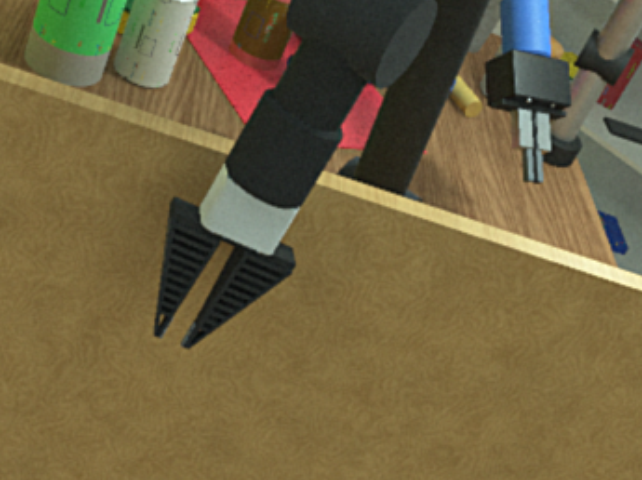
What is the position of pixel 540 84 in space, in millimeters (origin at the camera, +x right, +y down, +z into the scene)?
(236, -167, 1281)

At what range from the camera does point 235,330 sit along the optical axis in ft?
2.927

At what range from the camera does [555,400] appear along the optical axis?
937 mm

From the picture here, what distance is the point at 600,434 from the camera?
3.145ft

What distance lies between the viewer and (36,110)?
0.783 meters

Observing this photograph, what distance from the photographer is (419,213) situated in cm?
84.1

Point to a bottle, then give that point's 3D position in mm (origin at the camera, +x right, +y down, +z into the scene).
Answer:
(268, 8), at (-64, -282, 1444)

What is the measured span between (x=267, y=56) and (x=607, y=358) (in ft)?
2.338

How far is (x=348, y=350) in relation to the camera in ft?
2.970

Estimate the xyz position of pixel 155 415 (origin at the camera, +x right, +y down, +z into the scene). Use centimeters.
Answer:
(-13.1, 13.9, 94.1)

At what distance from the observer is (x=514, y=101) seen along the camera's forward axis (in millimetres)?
1276

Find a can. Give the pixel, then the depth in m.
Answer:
(155, 28), 1.302 m

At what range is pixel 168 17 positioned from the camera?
1.295 m
